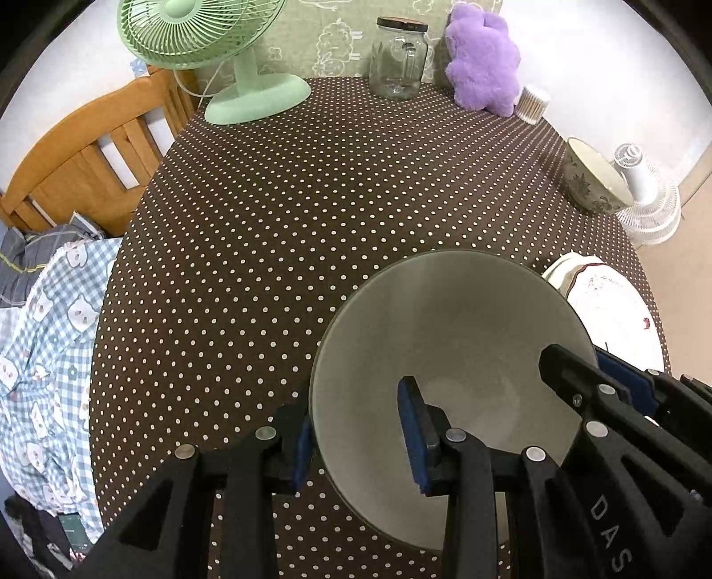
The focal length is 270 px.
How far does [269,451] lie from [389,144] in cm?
31.3

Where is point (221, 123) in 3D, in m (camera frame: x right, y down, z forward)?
(-0.196, -0.265, 0.287)

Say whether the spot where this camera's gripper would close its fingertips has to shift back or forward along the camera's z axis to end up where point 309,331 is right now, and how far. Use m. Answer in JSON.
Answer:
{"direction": "forward", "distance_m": 0.056}

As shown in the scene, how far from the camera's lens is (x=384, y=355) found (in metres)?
0.123

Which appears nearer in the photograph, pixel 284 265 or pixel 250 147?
pixel 284 265

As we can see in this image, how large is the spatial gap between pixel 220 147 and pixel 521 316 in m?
0.358

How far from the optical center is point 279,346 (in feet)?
0.590

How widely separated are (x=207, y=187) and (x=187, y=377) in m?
0.194

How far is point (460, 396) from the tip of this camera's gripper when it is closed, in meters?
0.055

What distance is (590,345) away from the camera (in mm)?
93

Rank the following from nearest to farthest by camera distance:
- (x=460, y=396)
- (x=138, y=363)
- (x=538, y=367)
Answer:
(x=538, y=367) < (x=460, y=396) < (x=138, y=363)

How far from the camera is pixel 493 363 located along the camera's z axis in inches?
5.15

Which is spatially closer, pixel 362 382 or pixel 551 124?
pixel 362 382

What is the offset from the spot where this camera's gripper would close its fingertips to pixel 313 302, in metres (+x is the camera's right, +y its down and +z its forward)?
(-0.032, -0.040, 0.063)

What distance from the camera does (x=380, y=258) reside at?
21.0cm

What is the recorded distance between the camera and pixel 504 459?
0.215 feet

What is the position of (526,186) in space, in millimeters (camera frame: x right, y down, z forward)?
(207, -153, 268)

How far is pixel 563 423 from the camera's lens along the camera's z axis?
0.306 ft

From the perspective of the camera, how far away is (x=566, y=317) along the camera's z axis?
10.2cm

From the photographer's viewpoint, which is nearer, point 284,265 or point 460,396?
point 460,396

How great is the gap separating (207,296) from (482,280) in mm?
190

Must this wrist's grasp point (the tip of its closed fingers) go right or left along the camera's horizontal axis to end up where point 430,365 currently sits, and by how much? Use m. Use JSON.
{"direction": "right", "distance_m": 0.037}

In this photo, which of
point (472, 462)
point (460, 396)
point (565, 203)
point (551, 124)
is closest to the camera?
point (472, 462)

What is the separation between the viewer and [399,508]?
3.20 inches

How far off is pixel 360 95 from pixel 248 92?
0.564 ft

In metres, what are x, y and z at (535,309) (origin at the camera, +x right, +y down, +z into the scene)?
(0.085, 0.000, 0.113)

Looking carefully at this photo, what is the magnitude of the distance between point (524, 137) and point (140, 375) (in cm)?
58.4
